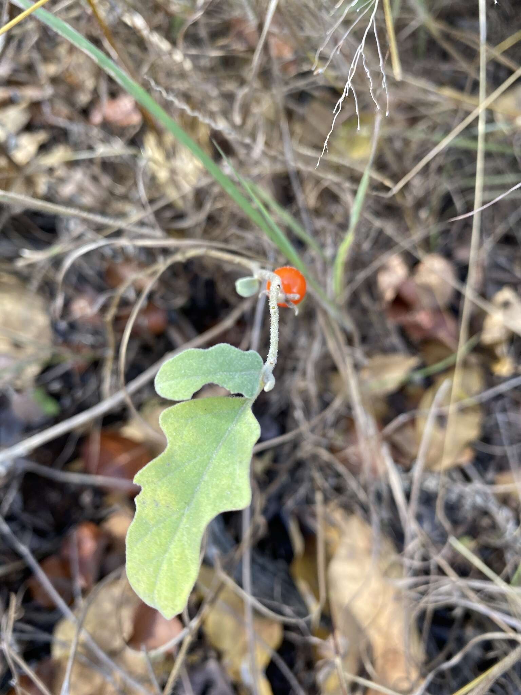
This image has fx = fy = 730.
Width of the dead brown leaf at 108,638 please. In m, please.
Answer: About 0.040 meters, judging by the image.
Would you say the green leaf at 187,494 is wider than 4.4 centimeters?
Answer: No
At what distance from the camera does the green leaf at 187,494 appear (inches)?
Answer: 6.4 inches, roughly.
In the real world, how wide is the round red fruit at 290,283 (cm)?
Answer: Around 1.0 centimeters, I'd say.
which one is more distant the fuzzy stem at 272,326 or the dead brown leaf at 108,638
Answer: The more distant is the dead brown leaf.
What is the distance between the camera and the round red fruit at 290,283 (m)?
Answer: 0.190 meters, roughly.
